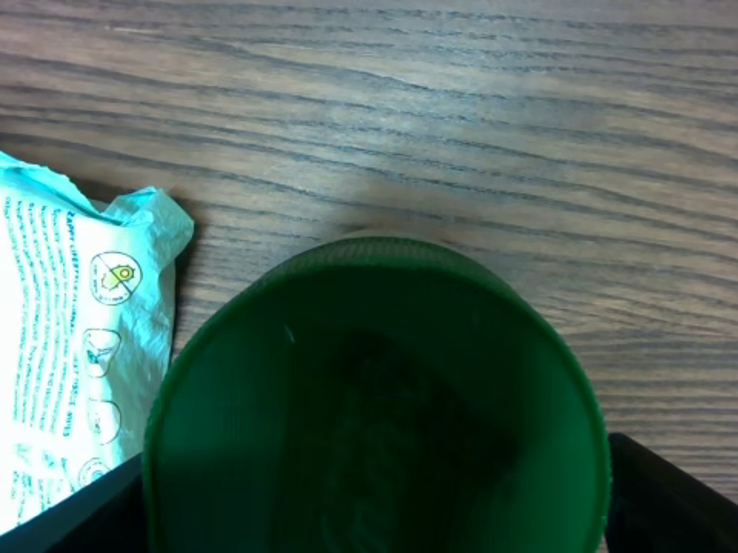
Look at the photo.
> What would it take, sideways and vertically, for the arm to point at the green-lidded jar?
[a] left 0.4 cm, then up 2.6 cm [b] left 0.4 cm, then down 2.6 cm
a
